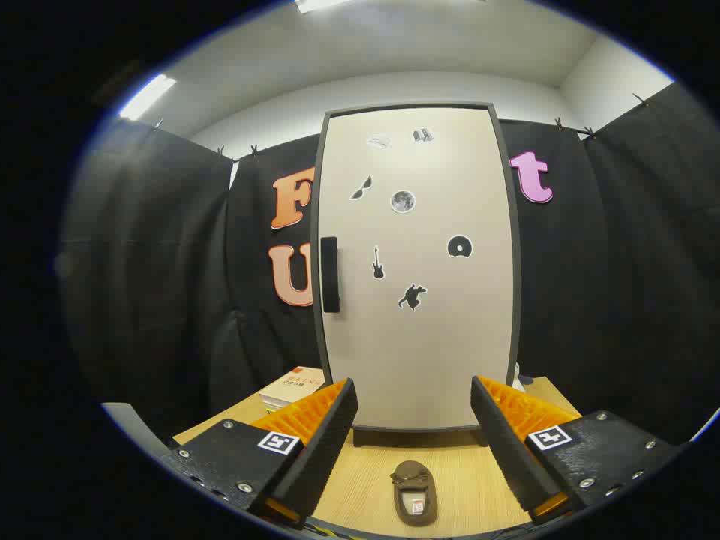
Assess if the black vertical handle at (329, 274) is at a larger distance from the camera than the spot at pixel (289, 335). no
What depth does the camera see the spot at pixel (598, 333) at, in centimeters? about 63.9 centimeters
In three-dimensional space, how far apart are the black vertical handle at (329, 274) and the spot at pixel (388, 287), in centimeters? about 10.3 centimeters
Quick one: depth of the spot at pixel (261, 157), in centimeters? about 120.5 centimeters
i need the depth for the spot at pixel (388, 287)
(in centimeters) about 41.1 centimeters
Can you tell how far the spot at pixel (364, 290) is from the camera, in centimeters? about 42.2 centimeters
